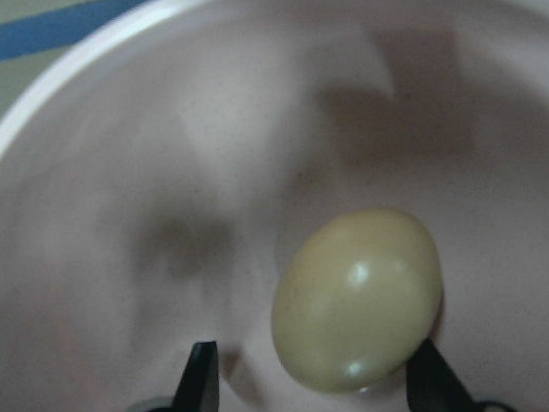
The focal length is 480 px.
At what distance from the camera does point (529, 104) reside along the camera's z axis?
100mm

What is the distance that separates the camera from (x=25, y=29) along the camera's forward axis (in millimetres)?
138

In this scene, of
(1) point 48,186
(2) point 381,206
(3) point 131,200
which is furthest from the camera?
(2) point 381,206

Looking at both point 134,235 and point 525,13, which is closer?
point 525,13

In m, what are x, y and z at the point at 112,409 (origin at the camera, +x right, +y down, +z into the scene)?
(-0.043, 0.054, 0.129)

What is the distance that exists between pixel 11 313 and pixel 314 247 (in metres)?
0.073

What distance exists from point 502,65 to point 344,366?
0.082 meters

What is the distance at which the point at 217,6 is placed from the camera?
0.248ft

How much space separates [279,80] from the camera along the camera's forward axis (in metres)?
0.120

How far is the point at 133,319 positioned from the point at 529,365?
0.110 meters

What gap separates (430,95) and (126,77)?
7.3 cm

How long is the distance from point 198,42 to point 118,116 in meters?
0.024

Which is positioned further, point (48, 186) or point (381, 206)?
point (381, 206)

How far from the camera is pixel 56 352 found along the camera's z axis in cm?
11.5

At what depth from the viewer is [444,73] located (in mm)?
107

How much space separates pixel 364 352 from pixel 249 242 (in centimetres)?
4.9

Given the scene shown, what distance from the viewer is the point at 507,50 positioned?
0.288ft

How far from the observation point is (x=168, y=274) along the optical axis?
14.8cm

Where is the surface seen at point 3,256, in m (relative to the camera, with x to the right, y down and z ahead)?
(-0.053, 0.010, 0.094)

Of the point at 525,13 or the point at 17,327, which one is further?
the point at 17,327

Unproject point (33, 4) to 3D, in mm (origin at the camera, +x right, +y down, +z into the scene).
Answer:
(-69, -57, 136)

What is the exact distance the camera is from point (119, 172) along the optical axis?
117mm

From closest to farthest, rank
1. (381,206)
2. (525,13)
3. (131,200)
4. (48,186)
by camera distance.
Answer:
(525,13) < (48,186) < (131,200) < (381,206)
